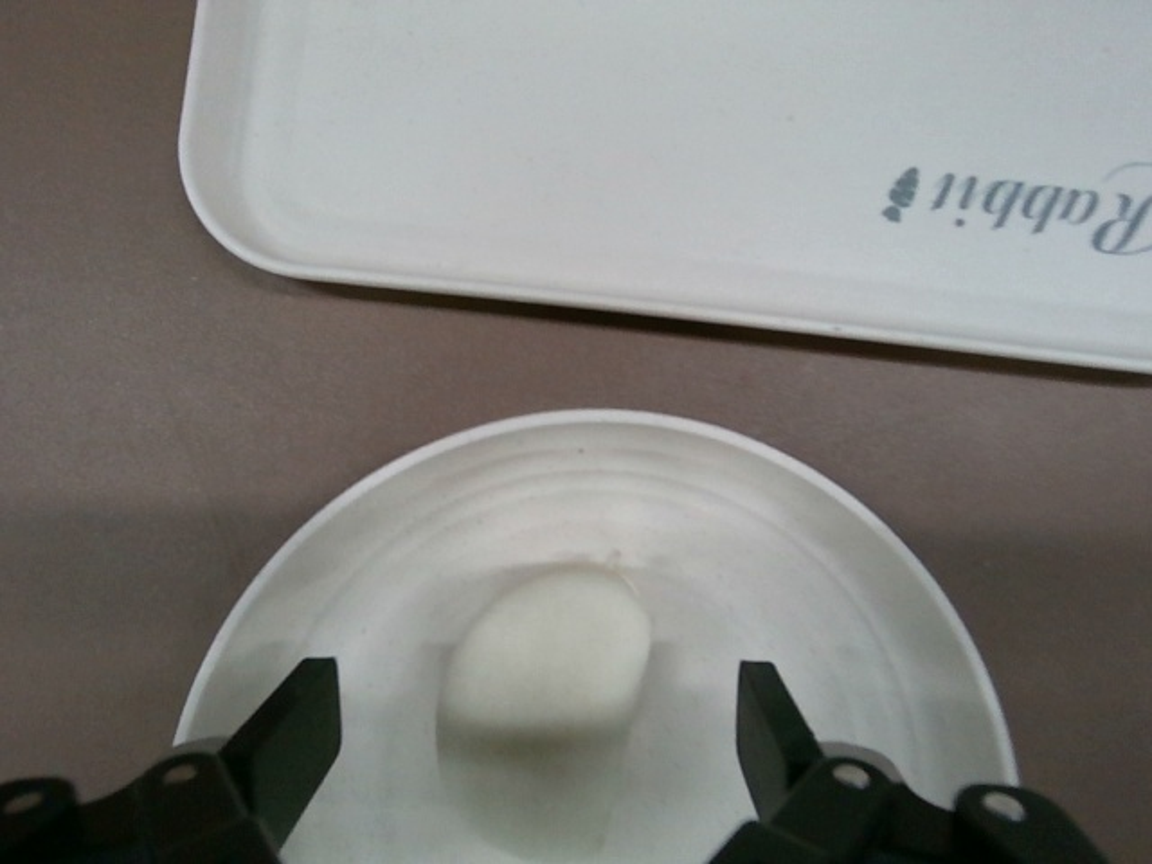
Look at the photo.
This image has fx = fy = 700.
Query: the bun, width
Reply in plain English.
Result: Close to 0.050m.
